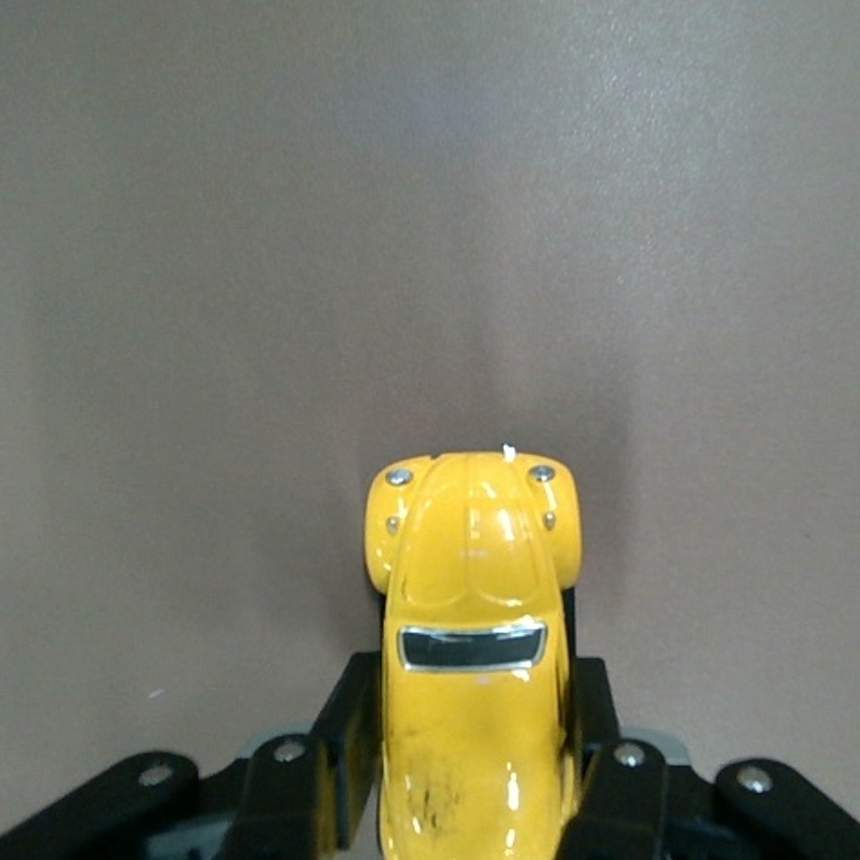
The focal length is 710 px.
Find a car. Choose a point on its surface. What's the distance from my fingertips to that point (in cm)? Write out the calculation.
Where the fingertips would meet: at (481, 695), depth ≈ 16.4 cm
Car: at (473, 639), depth ≈ 13.2 cm
Ahead = object depth − fingertip depth = 13.2 − 16.4 = -3.2 cm
Right of the fingertips ≈ 0.1 cm
Down from the fingertips ≈ -2.2 cm
Total distance = √(ahead² + right² + down²) = √((-3.2)² + 0.1² + (-2.2)²) = 3.9 cm
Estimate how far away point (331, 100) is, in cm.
16.2
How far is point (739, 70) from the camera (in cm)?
16.6
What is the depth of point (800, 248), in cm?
16.8
